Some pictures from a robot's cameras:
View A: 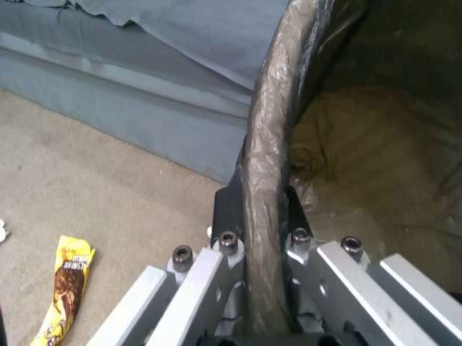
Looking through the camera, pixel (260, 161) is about 105mm away.
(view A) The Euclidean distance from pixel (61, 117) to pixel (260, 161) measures 996mm.
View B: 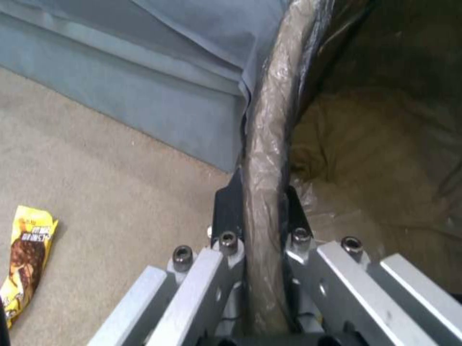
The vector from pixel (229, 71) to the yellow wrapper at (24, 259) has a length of 453mm.
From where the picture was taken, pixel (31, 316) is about 399mm away.
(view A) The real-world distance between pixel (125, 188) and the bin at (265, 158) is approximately 622mm.
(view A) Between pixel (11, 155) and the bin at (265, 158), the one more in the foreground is the bin at (265, 158).
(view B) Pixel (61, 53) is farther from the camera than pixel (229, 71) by 226mm.
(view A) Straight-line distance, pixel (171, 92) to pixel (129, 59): 114mm.
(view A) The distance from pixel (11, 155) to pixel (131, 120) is 415mm.
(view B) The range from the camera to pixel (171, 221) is 524mm.
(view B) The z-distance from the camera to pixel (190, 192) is 569mm.
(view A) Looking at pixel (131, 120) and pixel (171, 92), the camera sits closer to pixel (171, 92).
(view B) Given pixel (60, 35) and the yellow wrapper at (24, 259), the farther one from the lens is pixel (60, 35).
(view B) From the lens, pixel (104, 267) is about 461mm away.
